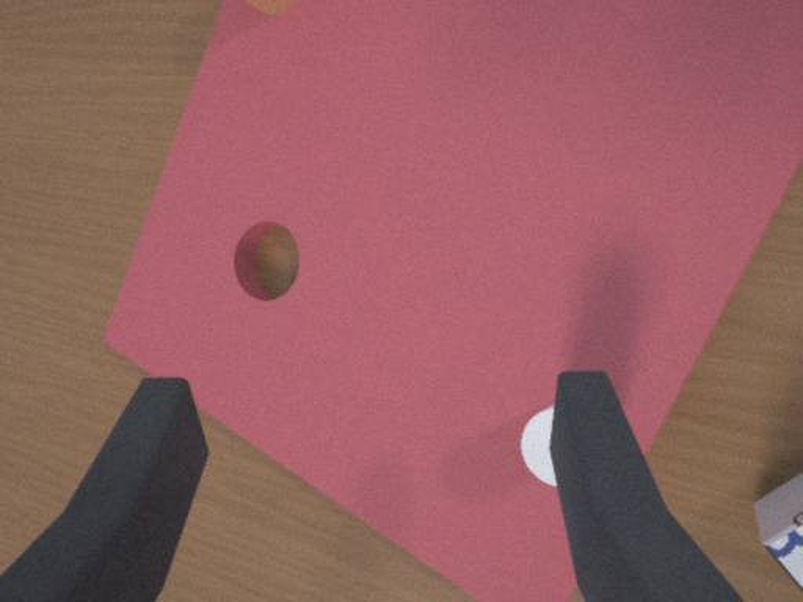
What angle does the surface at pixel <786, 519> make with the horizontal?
89°
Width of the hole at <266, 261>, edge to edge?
2.7 cm
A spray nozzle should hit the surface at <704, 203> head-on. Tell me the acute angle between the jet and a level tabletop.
90°
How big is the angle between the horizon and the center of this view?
66°
